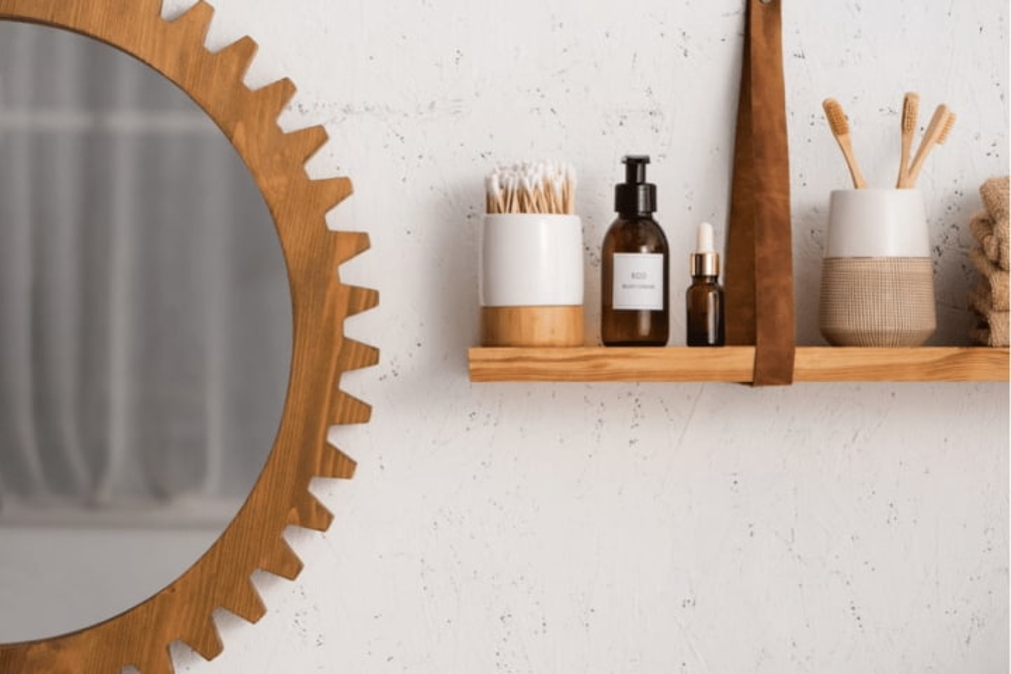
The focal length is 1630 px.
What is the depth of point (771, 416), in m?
1.21
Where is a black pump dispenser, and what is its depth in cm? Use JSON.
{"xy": [635, 188], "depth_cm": 114.0}
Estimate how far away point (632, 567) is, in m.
1.20
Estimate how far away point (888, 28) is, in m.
1.21
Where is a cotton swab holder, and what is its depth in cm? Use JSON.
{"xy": [531, 260], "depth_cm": 112.5}
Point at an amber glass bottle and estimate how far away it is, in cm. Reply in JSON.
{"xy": [635, 266], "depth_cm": 112.9}
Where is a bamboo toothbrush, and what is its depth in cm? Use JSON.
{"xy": [907, 135], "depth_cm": 115.4}
